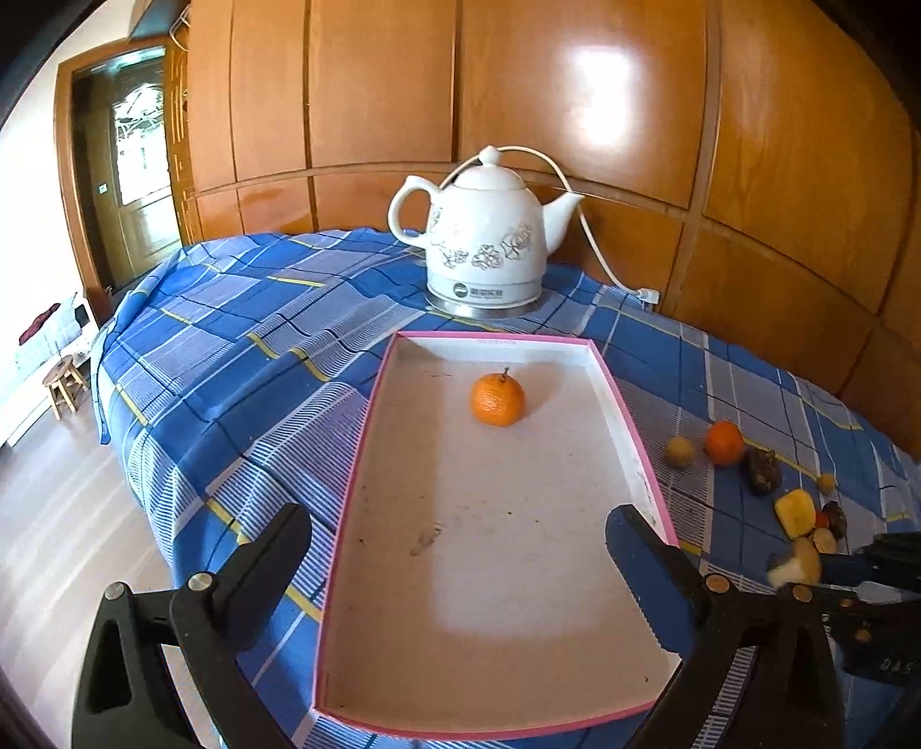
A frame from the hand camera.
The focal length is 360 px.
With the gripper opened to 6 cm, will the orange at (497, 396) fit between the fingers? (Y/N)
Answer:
Y.
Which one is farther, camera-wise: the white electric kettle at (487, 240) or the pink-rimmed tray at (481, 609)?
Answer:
The white electric kettle sits farther back.
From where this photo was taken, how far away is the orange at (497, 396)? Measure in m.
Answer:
Around 0.255 m.
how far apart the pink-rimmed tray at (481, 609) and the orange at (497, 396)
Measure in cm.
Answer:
roughly 14.6 cm
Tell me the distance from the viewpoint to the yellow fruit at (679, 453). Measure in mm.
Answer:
I'd say 239 mm.
